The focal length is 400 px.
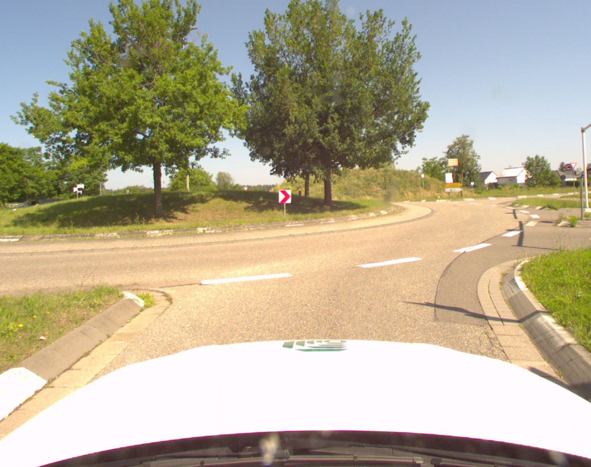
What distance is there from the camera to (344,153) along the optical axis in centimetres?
1610

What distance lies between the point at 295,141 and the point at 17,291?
12.7 meters

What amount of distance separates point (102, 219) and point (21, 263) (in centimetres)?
680

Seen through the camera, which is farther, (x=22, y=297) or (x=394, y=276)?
(x=394, y=276)

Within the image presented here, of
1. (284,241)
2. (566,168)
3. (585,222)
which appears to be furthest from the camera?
(566,168)

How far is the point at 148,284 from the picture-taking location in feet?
21.7

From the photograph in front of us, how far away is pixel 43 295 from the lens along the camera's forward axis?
5314 millimetres

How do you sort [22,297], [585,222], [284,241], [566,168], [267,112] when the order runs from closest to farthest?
[22,297]
[284,241]
[585,222]
[267,112]
[566,168]

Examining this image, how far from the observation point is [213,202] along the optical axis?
18.5 m

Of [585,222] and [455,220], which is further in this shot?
[455,220]

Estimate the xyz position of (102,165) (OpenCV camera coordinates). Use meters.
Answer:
(-5.98, -2.11, 12.39)

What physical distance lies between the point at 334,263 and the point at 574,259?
165 inches

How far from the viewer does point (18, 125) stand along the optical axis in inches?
512

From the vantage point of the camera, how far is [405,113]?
56.0 ft

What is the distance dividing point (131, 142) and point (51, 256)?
549 cm

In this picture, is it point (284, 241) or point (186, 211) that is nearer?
point (284, 241)

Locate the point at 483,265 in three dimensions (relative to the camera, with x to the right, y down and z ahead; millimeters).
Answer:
(3529, 582, 7378)

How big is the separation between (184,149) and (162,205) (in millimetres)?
2448

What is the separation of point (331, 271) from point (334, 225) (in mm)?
7017

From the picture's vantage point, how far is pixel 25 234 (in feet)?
43.0

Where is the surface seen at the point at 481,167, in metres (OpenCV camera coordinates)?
(30.31, -10.57, 62.34)

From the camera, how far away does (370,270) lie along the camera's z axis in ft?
23.7

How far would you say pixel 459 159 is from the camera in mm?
34590
